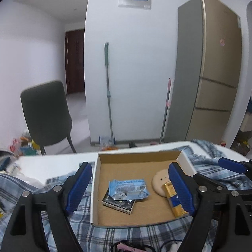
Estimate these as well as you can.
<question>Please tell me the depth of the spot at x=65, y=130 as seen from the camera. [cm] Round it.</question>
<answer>The spot at x=65, y=130 sits 100 cm from the camera.</answer>
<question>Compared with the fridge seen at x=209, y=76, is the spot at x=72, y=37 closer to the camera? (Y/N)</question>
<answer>N.</answer>
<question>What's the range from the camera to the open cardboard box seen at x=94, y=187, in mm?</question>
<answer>In camera coordinates, the open cardboard box seen at x=94, y=187 has a depth of 228 mm.</answer>
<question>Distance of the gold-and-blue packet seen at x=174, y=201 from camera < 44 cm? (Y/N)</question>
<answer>Y.</answer>
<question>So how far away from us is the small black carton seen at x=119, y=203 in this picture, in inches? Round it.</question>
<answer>The camera sees the small black carton seen at x=119, y=203 at a depth of 8 in.</answer>
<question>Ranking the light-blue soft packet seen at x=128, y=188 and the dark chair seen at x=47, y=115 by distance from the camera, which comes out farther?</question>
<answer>Between the dark chair seen at x=47, y=115 and the light-blue soft packet seen at x=128, y=188, the one that lies farther from the camera is the dark chair.</answer>
